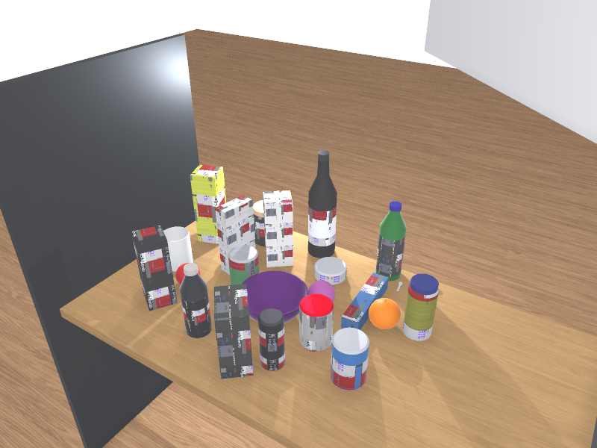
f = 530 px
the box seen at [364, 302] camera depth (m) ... 1.24
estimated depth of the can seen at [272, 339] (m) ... 1.06
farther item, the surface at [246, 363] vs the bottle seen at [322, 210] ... bottle seen at [322, 210]
